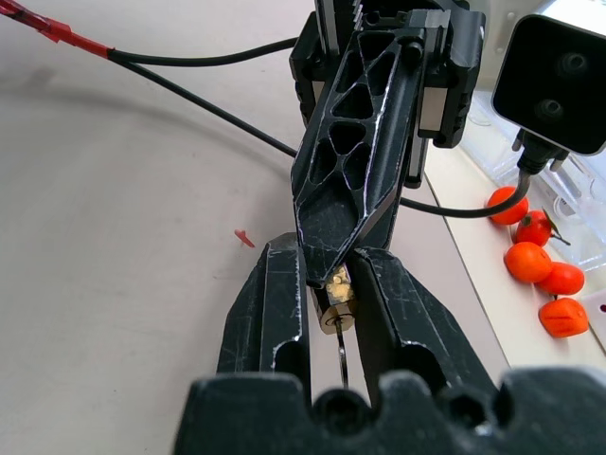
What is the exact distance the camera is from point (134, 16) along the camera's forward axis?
278 millimetres

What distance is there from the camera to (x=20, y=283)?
0.524 ft

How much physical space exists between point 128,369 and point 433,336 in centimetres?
14.9

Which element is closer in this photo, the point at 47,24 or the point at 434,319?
the point at 434,319

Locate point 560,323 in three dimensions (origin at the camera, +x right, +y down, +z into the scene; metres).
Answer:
(0.247, 0.094, 0.357)

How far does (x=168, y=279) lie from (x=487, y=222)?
35.1cm

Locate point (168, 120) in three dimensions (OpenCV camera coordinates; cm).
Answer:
(-8.9, -7.0, 24.8)

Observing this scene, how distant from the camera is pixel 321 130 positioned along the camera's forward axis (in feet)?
0.342

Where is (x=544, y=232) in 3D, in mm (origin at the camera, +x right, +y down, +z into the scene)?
(259, 7, 397)

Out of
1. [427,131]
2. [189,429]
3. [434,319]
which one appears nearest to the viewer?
[189,429]

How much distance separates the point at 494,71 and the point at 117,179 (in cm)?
19.4

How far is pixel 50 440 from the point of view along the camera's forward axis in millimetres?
141

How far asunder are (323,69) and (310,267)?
74 millimetres

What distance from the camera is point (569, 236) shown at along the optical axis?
0.451 metres

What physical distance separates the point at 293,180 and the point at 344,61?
42mm

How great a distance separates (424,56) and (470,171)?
0.383 meters

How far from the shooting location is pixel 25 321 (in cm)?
15.4

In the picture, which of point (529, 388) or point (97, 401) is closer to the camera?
point (529, 388)

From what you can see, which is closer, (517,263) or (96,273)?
(96,273)

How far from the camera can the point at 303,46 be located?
128mm

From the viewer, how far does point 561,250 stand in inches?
18.10

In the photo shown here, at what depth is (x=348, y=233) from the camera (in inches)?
3.68

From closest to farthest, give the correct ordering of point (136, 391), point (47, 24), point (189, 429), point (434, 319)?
1. point (189, 429)
2. point (434, 319)
3. point (136, 391)
4. point (47, 24)
